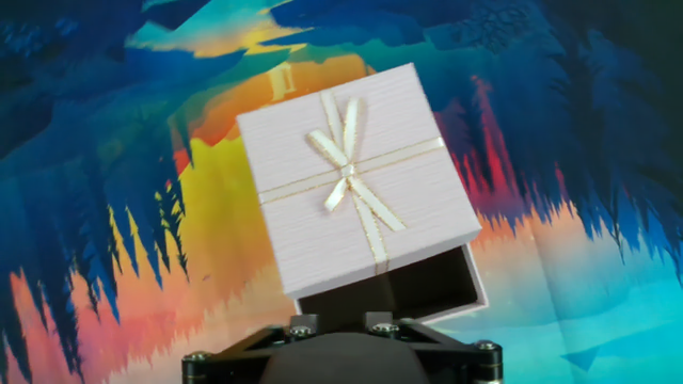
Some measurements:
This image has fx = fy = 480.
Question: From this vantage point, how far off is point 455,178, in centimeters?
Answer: 36.8cm from the camera.

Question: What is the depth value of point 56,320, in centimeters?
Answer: 43.4cm.

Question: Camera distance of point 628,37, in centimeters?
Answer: Somewhere near 46.8cm.

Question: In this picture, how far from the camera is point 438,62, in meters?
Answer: Roughly 0.458m.

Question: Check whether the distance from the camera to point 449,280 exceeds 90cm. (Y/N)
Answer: N

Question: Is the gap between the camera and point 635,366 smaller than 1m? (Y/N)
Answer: Y

